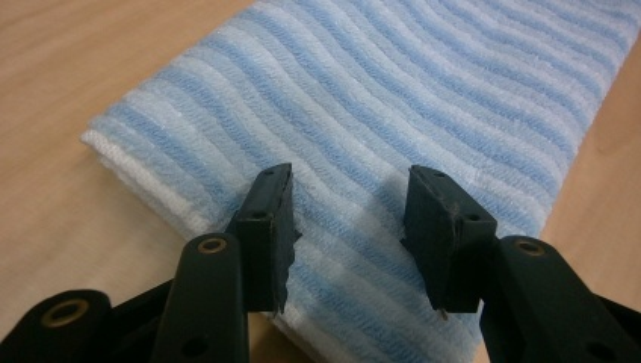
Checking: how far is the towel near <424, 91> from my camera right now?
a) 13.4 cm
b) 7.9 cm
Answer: a
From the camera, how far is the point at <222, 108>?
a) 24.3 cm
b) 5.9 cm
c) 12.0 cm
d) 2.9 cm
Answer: c
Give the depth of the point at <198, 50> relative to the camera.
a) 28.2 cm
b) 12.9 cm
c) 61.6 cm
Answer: b
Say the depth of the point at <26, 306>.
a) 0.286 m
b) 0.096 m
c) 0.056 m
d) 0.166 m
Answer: b
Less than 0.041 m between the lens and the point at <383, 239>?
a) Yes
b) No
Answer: b
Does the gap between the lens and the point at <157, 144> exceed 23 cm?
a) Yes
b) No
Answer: b
